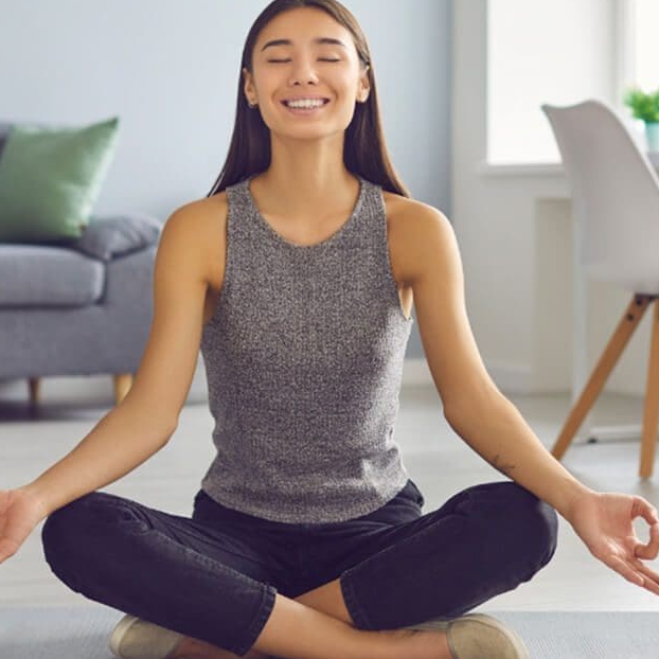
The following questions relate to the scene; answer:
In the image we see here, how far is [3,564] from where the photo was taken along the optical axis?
2581mm

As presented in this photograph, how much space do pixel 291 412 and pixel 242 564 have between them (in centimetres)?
18

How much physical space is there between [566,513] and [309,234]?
0.47 meters

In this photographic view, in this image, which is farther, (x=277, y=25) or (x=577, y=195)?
(x=577, y=195)

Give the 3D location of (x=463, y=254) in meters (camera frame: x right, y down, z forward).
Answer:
(0.46, -0.25, 5.77)

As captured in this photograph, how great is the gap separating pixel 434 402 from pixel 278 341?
3.24 meters

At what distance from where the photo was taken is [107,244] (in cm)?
468

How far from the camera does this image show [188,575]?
5.89ft

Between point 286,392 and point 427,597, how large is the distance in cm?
29

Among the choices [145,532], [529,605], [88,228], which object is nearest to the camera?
[145,532]

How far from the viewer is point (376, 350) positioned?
196 centimetres

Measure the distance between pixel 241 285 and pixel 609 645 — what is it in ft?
2.00

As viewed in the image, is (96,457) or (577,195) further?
(577,195)

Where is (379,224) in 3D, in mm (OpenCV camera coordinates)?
(59, -124, 1996)

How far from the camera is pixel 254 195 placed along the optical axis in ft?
6.65

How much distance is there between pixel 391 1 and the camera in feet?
18.7

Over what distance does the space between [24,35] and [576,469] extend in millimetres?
2477

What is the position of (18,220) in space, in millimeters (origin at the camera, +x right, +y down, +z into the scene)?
(-890, -311, 4821)

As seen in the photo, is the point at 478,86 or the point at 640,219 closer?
the point at 640,219

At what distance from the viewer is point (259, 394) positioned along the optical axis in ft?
6.40

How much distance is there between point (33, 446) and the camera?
13.5ft

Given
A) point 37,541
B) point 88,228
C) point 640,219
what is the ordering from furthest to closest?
point 88,228 > point 640,219 > point 37,541

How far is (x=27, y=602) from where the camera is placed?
2294 mm
